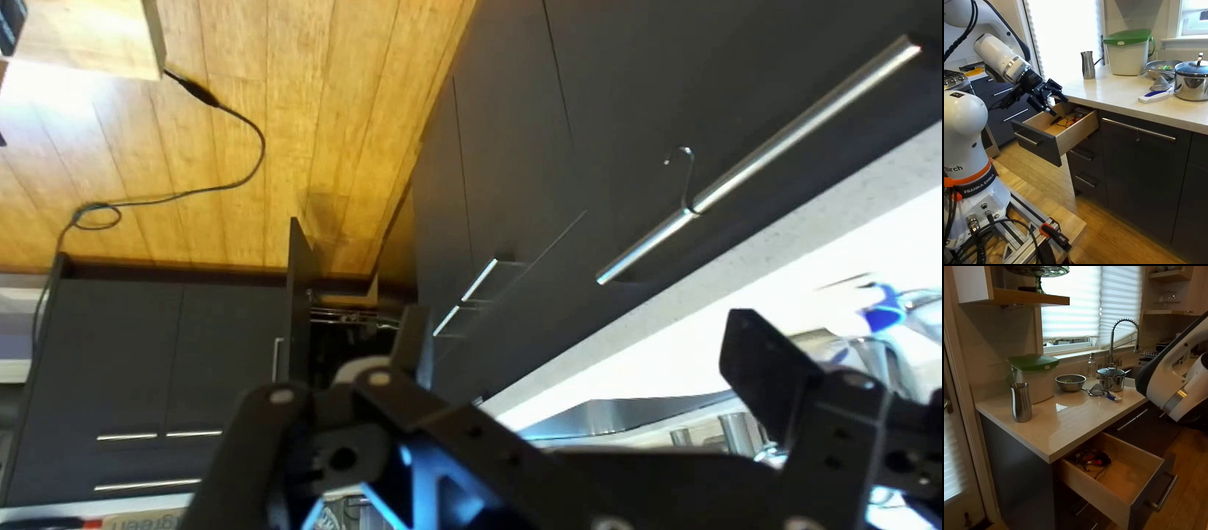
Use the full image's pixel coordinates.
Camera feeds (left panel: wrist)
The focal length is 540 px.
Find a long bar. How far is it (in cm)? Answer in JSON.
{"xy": [762, 158], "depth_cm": 41.9}
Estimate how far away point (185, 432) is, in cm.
192.3
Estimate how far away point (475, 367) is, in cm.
99.4
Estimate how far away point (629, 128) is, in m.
0.602
